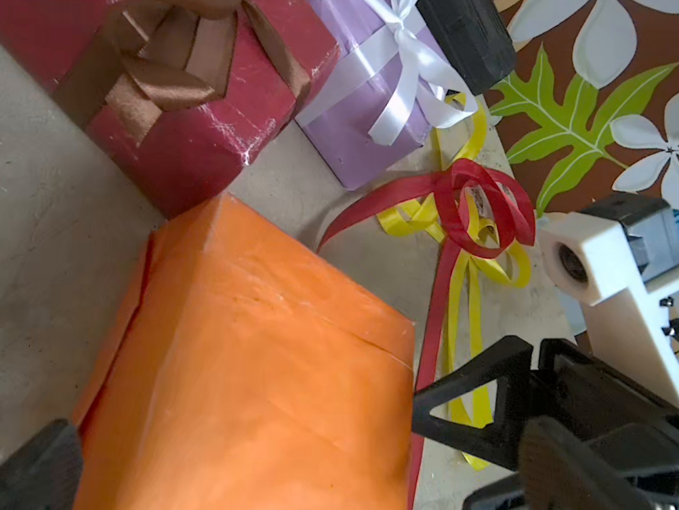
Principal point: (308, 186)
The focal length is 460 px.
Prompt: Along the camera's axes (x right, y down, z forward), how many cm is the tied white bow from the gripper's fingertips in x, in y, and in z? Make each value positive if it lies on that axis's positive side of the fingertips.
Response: (6.3, -15.0, 23.5)

